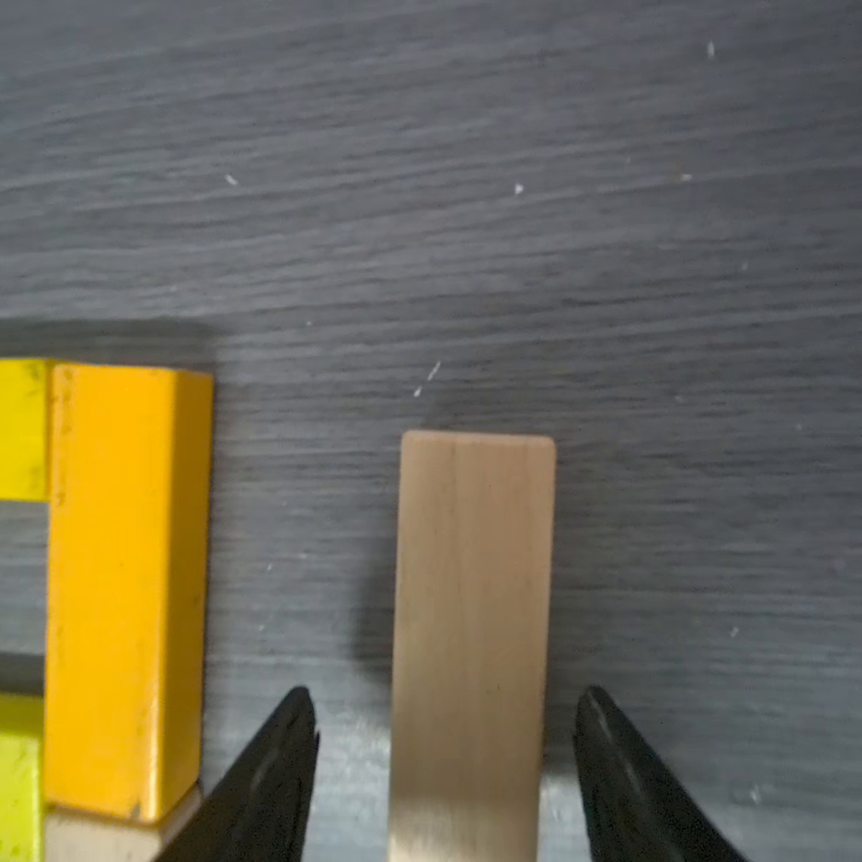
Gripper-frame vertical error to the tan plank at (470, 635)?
1.7 cm up
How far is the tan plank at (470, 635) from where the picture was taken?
8.9 cm
